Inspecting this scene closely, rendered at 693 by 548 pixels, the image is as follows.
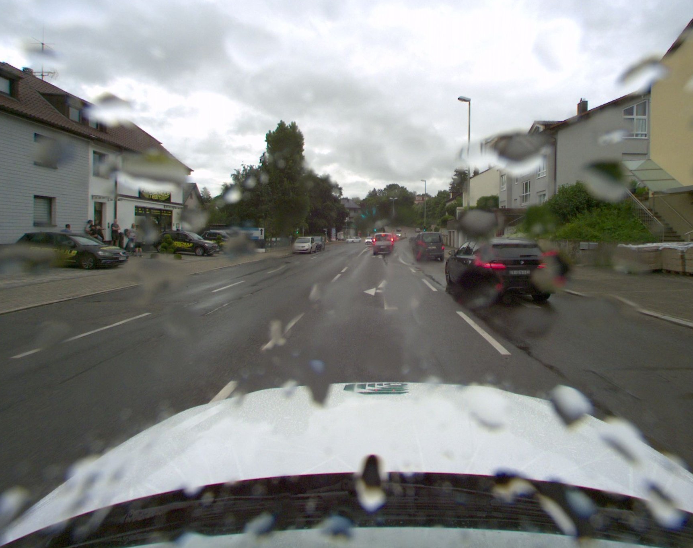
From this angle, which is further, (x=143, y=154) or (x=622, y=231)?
(x=143, y=154)

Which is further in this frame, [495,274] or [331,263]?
[331,263]

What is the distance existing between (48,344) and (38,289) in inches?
269

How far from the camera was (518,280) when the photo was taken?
8.01 m

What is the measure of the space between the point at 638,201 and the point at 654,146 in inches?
122

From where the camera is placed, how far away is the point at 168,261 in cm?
2123

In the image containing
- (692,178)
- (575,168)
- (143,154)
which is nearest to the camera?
(692,178)

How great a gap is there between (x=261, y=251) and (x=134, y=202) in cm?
1190

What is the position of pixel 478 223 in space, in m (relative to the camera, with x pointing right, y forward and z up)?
(14.54, 41.86, 5.50)

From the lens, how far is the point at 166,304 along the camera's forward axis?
9.50 metres

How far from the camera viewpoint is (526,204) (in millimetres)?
34894

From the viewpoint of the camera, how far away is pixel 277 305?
29.7ft

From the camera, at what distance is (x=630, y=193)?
20.4m

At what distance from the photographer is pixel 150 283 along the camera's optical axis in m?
13.8

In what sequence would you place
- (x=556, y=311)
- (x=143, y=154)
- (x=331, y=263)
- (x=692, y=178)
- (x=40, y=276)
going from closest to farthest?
(x=556, y=311) → (x=40, y=276) → (x=692, y=178) → (x=331, y=263) → (x=143, y=154)

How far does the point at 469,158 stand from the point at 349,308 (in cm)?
1915

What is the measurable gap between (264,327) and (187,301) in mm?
4103

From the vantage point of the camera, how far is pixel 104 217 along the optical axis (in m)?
23.7

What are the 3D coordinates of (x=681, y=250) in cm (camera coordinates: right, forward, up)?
(1090, 1200, 75)

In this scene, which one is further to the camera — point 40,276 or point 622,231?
point 622,231

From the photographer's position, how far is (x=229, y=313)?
8.20 meters

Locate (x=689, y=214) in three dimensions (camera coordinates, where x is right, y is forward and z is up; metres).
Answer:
(15.21, 16.21, 2.58)

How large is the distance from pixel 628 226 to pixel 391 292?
14.1 meters
